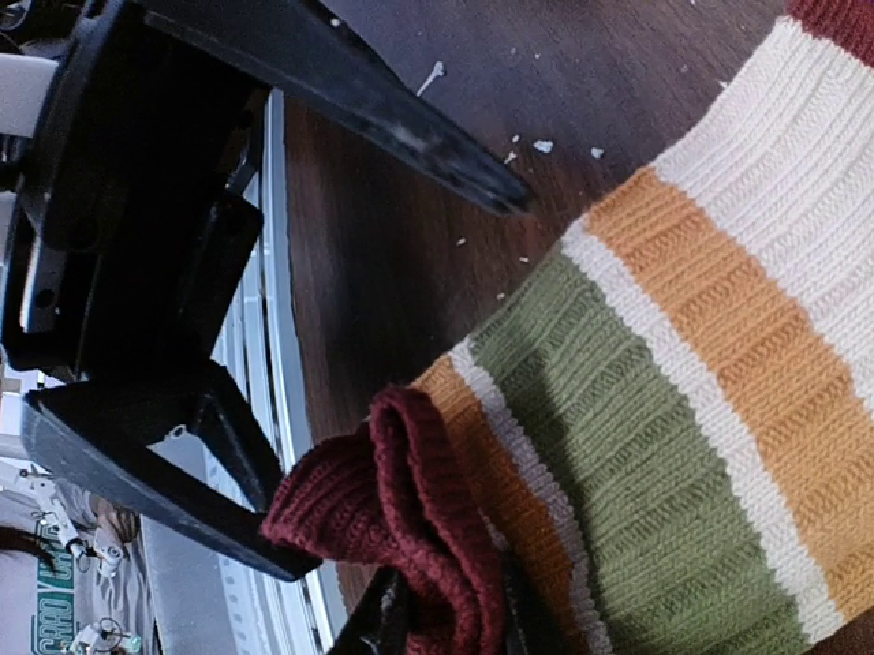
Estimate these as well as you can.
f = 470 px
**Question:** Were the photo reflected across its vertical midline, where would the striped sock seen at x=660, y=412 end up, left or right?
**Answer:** left

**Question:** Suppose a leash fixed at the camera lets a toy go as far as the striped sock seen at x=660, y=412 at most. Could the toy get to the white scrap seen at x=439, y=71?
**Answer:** no

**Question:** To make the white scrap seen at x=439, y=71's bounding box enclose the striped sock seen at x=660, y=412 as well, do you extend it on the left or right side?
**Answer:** right

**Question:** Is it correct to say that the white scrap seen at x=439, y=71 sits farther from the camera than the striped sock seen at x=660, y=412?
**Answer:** yes

